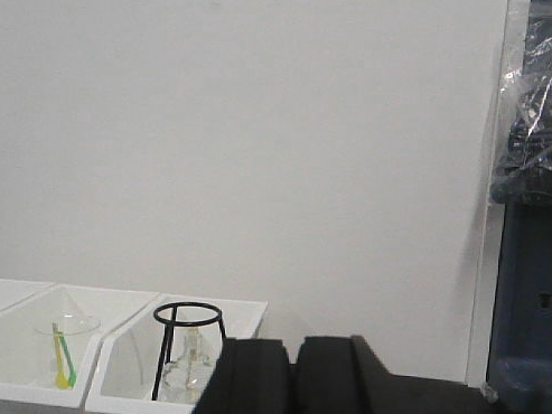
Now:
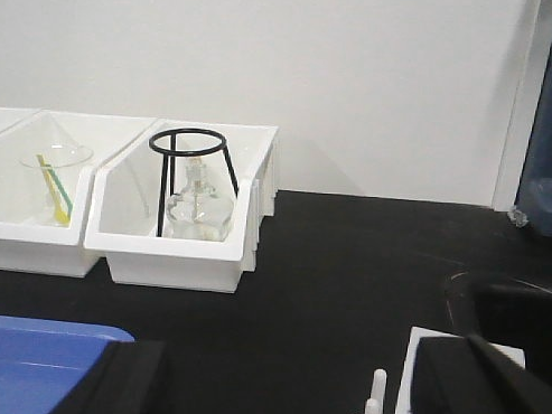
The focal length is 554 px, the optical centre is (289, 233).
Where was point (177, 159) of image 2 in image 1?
[176, 329]
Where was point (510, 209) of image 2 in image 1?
[481, 386]
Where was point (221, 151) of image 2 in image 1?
[216, 323]
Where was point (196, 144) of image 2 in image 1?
[194, 316]
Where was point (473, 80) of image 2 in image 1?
[438, 268]
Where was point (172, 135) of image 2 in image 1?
[174, 308]
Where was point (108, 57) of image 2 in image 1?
[123, 240]
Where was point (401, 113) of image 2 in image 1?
[378, 294]
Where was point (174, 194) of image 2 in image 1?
[169, 361]
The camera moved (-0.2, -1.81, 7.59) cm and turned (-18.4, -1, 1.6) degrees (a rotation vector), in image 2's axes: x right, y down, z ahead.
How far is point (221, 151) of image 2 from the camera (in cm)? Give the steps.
Same point in image 1: (216, 323)
Lens distortion: small
Without the rotation = (216, 323) rotated by (18.4, 1, -1.6) degrees = (226, 145)
Parallax in y = 145 - 151 = -6 px, too small to triangulate
Depth ≈ 59.3 cm
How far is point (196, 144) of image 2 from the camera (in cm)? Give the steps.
Same point in image 1: (194, 316)
Lens distortion: small
Without the rotation = (194, 316) rotated by (18.4, 1, -1.6) degrees = (204, 139)
Parallax in x = 204 - 196 = 8 px, too small to triangulate
Depth ≈ 62.1 cm
